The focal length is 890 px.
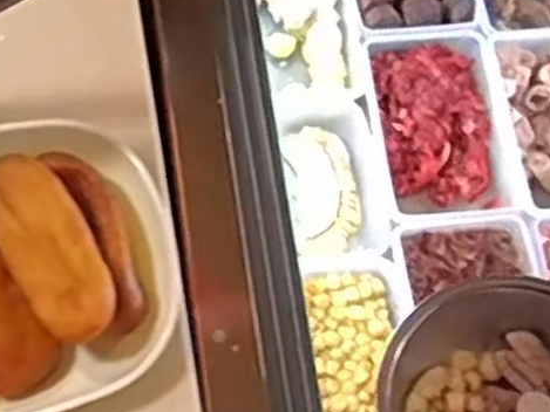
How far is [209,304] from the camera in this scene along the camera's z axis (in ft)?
1.716

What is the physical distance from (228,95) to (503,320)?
22.1 centimetres

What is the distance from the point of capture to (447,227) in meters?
0.782

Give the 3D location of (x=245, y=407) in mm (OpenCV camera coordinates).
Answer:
(-17, 115, 504)

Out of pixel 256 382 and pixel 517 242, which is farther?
pixel 517 242

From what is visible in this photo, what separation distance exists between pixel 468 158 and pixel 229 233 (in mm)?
359

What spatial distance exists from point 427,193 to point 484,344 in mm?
289

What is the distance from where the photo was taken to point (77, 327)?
371mm

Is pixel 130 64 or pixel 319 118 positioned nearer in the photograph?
pixel 130 64

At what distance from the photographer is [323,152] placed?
0.818m

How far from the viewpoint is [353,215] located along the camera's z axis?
80.1cm

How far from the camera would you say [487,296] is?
55.3cm

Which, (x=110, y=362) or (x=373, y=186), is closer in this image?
(x=110, y=362)

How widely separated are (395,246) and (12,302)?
439 millimetres

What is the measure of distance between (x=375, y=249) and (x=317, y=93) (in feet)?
0.527

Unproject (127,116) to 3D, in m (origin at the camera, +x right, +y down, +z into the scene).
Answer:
(-0.077, -0.047, 0.459)

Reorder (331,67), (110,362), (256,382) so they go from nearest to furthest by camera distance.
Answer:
(110,362) → (256,382) → (331,67)

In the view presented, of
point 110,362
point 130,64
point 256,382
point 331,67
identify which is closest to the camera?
point 110,362

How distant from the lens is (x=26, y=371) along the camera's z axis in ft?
1.250

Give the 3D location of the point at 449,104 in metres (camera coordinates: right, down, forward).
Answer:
(0.156, -0.091, 0.830)

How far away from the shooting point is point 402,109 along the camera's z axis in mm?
820

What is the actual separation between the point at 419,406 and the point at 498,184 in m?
0.350

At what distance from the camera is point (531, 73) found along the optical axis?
2.765 ft
